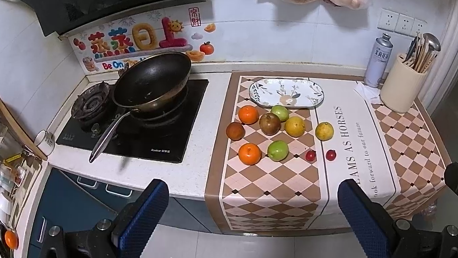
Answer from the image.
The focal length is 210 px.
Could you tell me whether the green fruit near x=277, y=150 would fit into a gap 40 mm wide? No
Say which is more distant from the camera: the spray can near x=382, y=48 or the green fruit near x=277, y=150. The spray can
